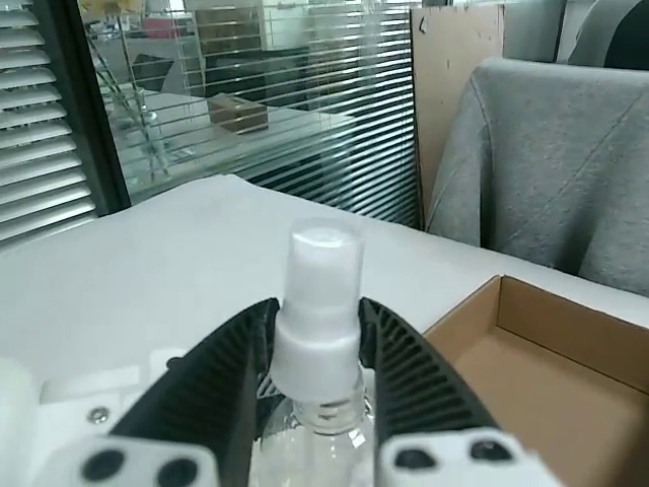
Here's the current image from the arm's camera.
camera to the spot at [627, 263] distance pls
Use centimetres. 44.1
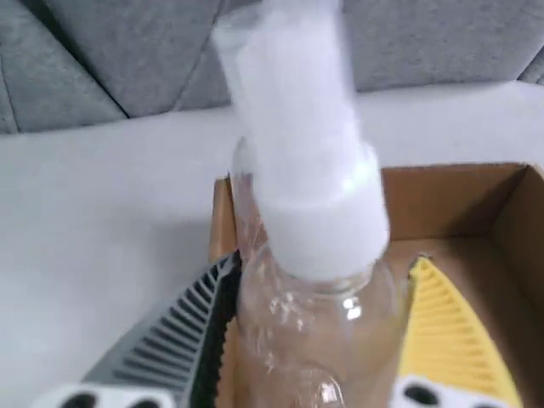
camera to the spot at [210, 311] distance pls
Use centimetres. 9.5
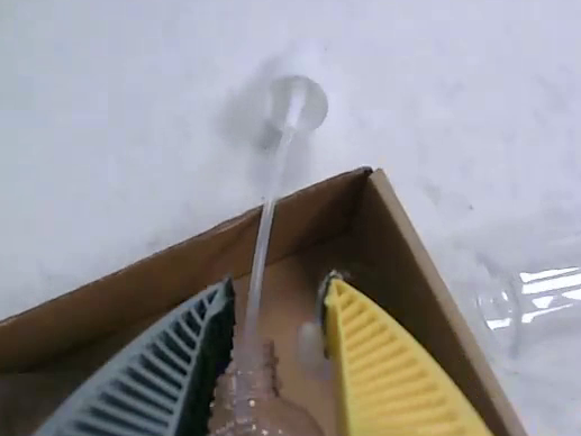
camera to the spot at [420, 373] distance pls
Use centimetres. 9.4
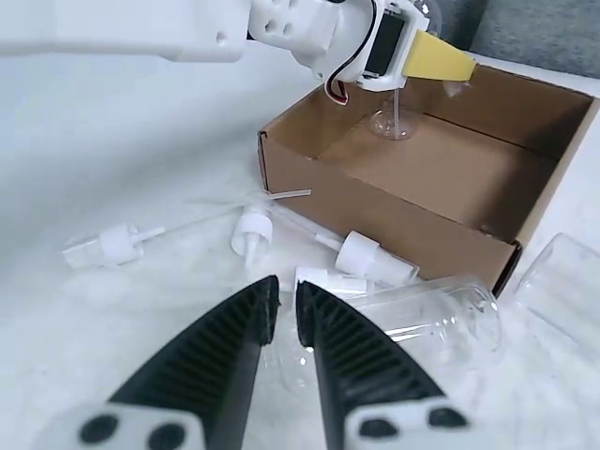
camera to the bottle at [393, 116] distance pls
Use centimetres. 35.2
